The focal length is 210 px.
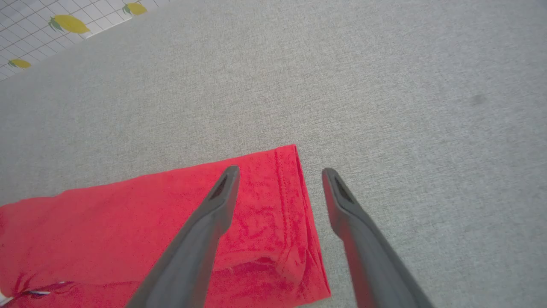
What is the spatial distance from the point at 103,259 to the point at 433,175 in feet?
0.920

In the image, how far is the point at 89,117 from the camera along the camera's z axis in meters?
0.247

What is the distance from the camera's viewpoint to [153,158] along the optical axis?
0.206 metres

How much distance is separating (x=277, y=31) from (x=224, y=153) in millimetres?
155

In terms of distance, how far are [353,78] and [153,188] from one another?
0.210m

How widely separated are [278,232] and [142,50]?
29.5 cm

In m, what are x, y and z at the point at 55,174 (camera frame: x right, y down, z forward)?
(-0.244, 0.022, 0.226)

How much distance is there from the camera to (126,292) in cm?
16.8

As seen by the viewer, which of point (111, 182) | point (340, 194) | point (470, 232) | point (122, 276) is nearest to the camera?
point (340, 194)

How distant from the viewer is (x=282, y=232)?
6.22 inches

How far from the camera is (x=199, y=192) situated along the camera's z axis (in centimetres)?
18.0

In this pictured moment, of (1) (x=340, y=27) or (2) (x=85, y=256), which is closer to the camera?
(2) (x=85, y=256)

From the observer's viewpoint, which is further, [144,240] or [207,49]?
[207,49]

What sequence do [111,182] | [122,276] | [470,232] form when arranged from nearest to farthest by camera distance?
[470,232], [122,276], [111,182]

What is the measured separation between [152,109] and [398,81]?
250mm

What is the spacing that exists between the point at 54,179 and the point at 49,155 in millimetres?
37

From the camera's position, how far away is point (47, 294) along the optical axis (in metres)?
0.181

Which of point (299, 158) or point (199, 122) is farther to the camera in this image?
point (199, 122)

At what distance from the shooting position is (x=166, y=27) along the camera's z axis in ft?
0.963

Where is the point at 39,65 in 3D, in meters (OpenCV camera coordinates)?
(-0.412, -0.157, 0.346)

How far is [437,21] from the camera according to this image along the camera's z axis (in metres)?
0.210

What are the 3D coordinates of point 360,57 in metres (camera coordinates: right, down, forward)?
(0.085, -0.095, 0.205)

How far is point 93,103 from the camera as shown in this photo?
256 millimetres
